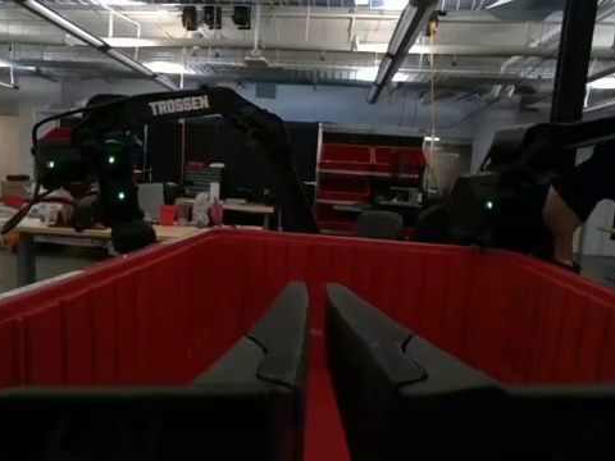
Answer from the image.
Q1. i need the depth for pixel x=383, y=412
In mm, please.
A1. Around 64 millimeters

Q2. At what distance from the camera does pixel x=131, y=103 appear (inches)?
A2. Around 24.1 inches

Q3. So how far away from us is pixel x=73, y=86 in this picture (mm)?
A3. Around 4551 millimeters

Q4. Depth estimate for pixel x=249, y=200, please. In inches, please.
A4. Around 144.9 inches

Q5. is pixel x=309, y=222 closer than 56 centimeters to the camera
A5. No

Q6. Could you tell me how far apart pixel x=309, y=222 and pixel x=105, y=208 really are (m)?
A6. Around 0.341 meters

